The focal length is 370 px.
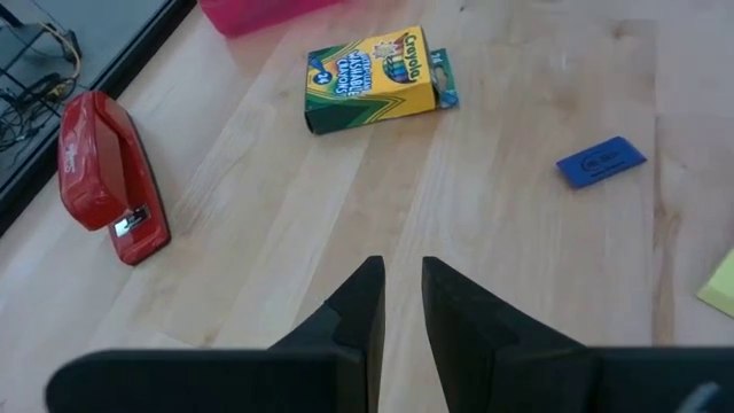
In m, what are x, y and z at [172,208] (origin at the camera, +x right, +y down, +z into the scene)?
(-0.158, -0.001, 0.295)

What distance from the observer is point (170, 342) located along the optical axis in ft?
0.78

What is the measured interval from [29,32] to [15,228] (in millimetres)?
2860

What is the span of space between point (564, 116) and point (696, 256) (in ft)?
0.38

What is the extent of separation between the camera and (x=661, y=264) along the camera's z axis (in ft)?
0.64

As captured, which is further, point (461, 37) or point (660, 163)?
point (461, 37)

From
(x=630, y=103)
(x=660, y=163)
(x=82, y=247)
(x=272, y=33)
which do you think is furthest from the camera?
(x=272, y=33)

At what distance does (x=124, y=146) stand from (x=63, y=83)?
2466mm

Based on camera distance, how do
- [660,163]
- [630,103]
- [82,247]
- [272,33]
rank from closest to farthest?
[660,163] < [630,103] < [82,247] < [272,33]

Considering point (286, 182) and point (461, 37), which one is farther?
point (461, 37)

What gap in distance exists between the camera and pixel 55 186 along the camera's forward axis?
1.121 ft

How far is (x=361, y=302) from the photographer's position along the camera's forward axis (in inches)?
2.98

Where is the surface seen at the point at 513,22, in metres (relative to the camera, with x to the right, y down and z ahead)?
(0.122, -0.160, 0.314)

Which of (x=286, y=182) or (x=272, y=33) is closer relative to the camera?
(x=286, y=182)

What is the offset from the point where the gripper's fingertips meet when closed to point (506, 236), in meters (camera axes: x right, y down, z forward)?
(0.072, -0.003, 0.113)

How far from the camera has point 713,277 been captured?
180 millimetres

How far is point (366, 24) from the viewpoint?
1.178 ft

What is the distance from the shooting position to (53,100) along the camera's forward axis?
204.6 cm

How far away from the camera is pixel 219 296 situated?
24.6 cm

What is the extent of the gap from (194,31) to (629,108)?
0.44 m

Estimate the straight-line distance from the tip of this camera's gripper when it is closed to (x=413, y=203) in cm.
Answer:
14.2

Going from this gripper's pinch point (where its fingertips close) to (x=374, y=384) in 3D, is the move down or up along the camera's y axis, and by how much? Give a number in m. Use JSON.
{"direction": "down", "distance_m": 0.018}

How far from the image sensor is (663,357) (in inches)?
1.39

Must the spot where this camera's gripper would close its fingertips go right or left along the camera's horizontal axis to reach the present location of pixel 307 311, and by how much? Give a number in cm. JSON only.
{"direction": "left", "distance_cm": 4.8}

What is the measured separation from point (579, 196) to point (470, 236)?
0.07m

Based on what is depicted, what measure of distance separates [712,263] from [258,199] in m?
0.28

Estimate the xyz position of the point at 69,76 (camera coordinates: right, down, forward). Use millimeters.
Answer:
(-1756, -779, 2146)
